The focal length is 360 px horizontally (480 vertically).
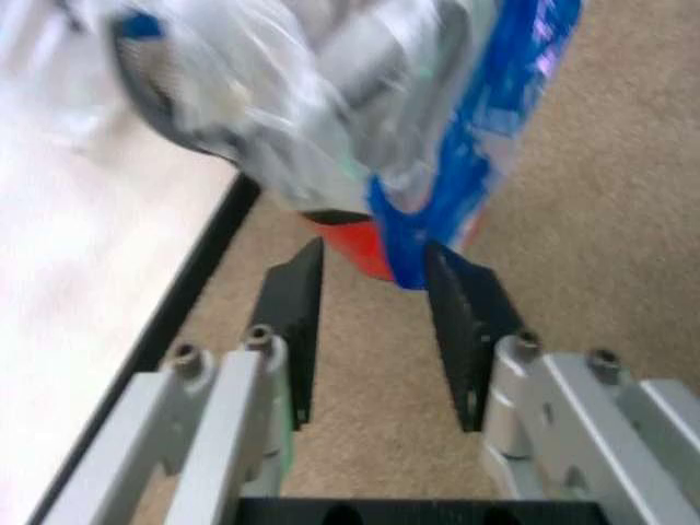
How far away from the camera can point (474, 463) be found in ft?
1.170

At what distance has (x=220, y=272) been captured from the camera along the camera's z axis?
55.8 cm

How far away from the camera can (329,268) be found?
0.483m

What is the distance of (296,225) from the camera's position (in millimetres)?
532

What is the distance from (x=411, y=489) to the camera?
36.7cm

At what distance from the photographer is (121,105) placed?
377 mm
